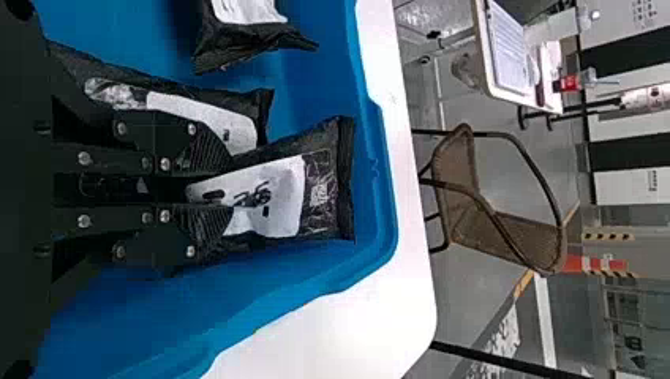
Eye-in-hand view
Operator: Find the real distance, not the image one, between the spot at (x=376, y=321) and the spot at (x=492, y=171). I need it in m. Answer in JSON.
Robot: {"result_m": 3.18}
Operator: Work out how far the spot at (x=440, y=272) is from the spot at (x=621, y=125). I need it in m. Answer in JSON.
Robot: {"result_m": 7.02}
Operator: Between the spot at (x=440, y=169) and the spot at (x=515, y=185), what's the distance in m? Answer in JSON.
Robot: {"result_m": 2.99}
